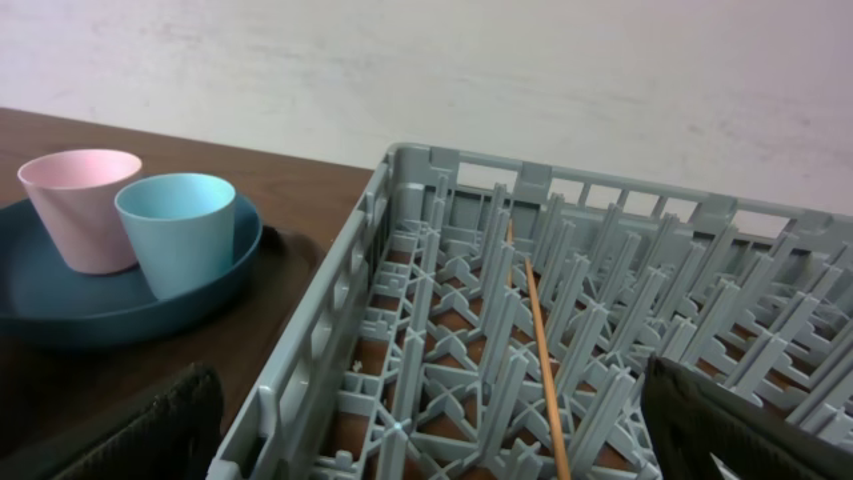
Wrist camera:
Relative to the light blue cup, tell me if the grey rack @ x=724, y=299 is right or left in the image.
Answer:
right
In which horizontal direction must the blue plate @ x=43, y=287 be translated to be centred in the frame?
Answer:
right
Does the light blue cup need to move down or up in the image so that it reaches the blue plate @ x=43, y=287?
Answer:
down
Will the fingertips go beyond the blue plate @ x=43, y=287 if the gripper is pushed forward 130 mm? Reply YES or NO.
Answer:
NO
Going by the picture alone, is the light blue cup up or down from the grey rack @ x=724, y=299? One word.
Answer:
up
